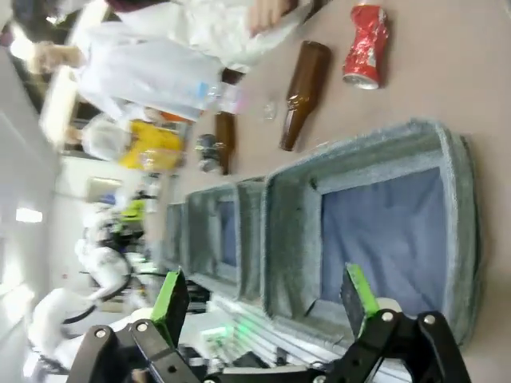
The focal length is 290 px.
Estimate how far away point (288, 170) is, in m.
0.401
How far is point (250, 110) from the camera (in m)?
0.713
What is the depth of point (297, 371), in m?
0.074
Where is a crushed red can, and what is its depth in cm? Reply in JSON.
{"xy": [362, 61], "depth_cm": 33.8}
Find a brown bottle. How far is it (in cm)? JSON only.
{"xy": [314, 57], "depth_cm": 44.0}
